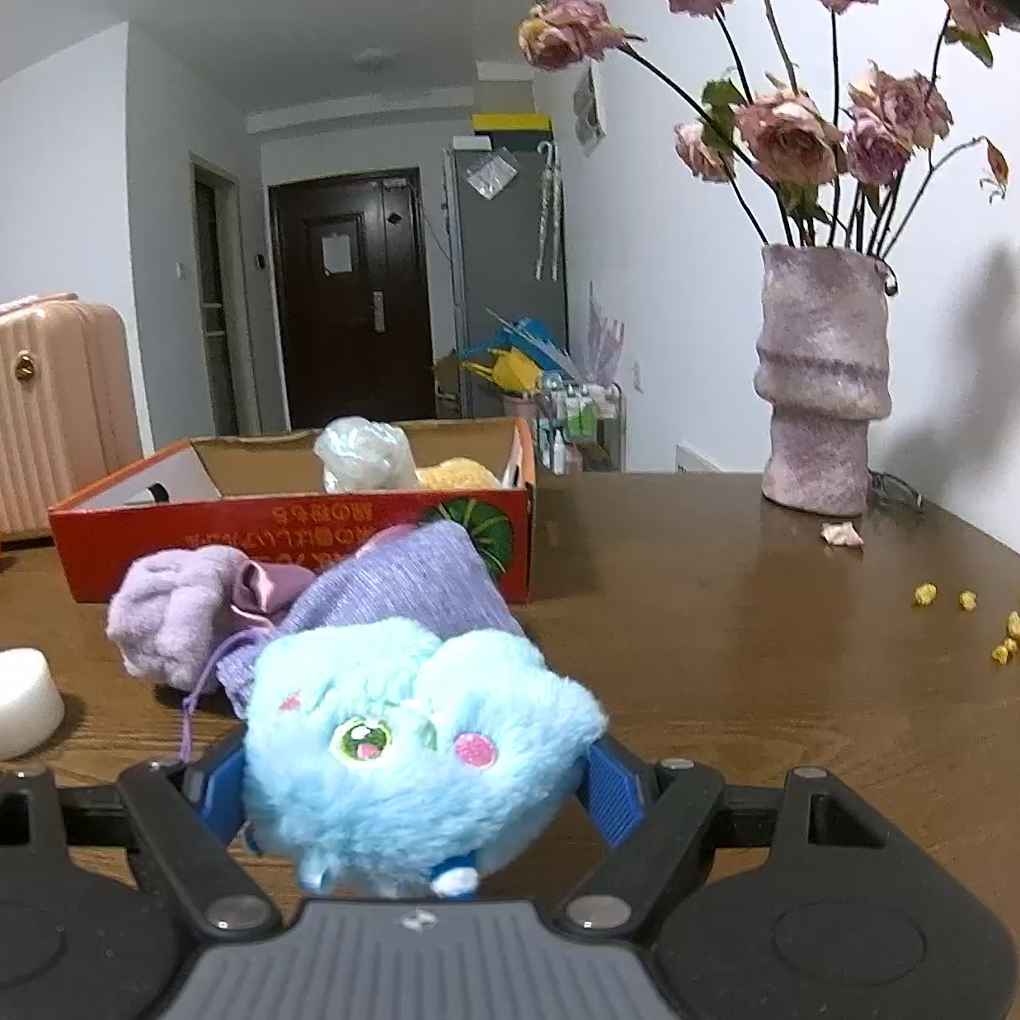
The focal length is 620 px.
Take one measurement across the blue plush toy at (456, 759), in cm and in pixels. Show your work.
Physical size ~ 6.8 cm
Opposite edges: (246, 751), (581, 764)
Apparent size = sqrt((581 - 246)**2 + (764 - 751)**2) = 335 px
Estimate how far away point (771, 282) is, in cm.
42.4
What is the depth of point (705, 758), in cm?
21.9
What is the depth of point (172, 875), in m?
0.062
